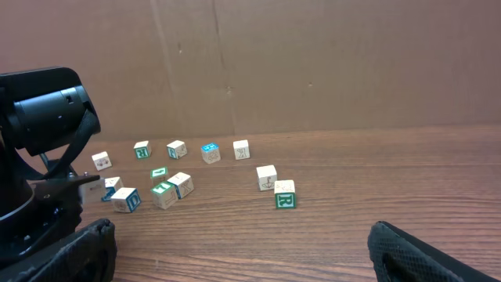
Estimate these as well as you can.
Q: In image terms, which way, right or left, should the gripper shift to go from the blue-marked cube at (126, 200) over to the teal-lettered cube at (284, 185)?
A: Right
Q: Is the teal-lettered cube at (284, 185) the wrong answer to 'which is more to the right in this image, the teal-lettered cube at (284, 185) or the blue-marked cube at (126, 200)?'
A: No
